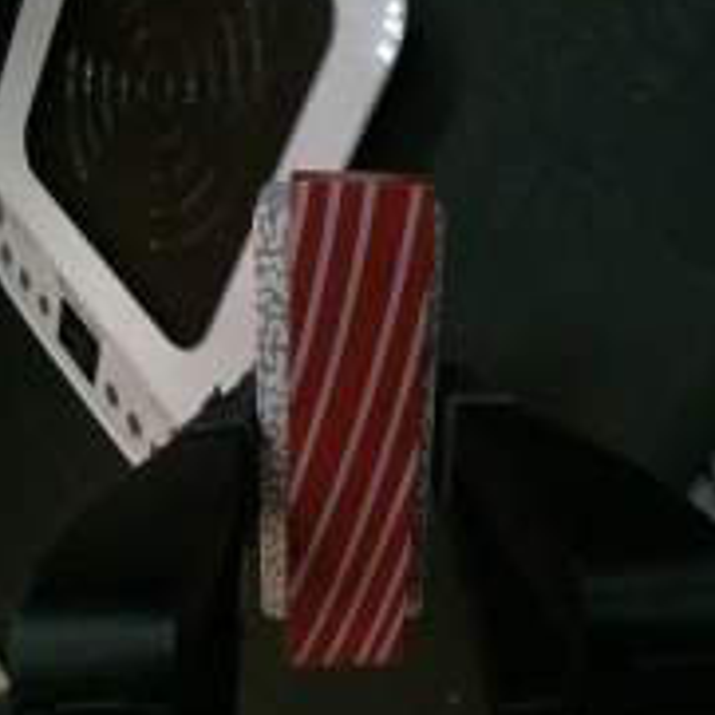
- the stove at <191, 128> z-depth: 0.235 metres
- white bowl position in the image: no white bowl in view
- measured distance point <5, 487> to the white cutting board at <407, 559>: not found
